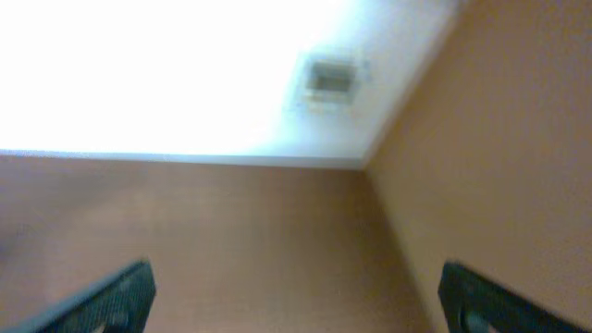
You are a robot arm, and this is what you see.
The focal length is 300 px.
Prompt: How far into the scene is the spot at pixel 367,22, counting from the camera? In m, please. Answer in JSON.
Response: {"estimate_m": 0.457}

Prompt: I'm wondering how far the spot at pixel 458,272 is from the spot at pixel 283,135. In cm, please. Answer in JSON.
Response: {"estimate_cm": 54.4}

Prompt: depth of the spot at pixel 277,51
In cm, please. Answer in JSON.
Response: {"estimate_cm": 46.7}

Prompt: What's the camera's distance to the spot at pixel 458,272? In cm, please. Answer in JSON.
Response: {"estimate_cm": 8.4}

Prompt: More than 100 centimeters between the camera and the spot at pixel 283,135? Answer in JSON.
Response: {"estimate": false}

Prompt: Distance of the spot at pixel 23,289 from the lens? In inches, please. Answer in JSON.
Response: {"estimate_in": 15.3}

